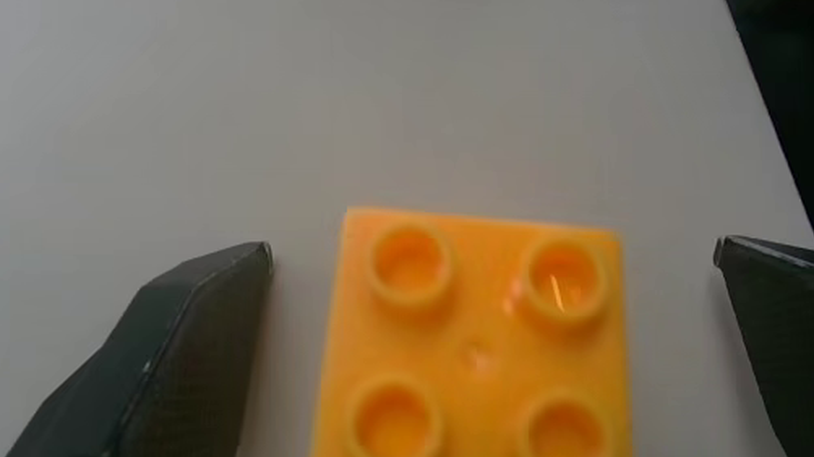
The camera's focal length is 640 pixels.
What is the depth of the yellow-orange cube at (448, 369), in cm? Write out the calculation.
Real span ~ 3.4 cm
Endpoints: (324, 358), (626, 386)
Span in the image = sqrt((626 - 324)**2 + (386 - 358)**2) = 303 px
Distance = focal length * real span / span in the image = 640 * 3.4 / 303 = 7.2 cm
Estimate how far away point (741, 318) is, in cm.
9.4
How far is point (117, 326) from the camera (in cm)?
7.0
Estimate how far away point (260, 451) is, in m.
0.089
